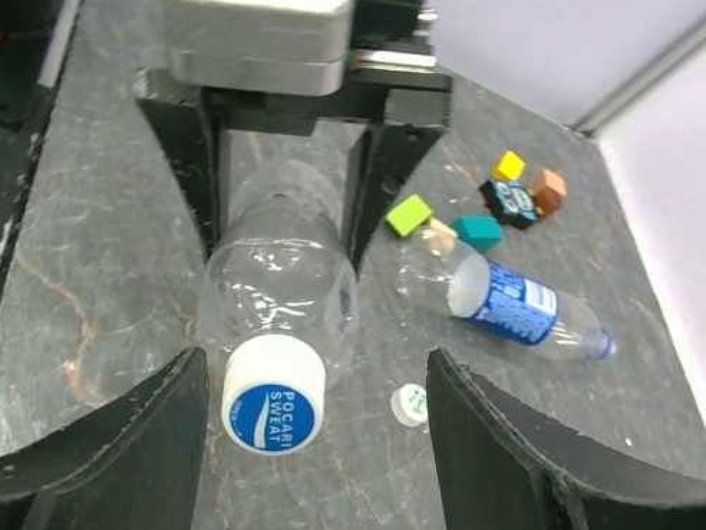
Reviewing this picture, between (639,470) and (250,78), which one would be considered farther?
(250,78)

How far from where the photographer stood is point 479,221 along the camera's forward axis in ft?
1.970

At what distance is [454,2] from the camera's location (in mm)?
806

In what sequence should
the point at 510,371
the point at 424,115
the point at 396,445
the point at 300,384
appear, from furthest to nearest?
the point at 510,371
the point at 396,445
the point at 424,115
the point at 300,384

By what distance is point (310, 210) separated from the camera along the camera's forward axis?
25.0 centimetres

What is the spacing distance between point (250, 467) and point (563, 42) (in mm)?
738

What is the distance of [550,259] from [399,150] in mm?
515

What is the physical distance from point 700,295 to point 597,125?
319mm

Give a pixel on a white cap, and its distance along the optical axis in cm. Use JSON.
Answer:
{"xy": [273, 397], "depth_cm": 17.0}

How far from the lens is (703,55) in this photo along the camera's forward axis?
849mm

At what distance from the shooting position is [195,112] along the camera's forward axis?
192mm

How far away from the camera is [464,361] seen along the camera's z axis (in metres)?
0.525

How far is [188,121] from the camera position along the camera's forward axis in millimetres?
198

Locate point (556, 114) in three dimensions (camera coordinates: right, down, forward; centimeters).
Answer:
(30.9, -23.0, 97.1)

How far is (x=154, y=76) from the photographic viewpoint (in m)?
0.187

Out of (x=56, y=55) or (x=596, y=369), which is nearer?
(x=56, y=55)

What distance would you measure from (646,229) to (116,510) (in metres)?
0.882

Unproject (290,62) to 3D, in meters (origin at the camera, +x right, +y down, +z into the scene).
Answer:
(-0.015, -0.047, 0.144)
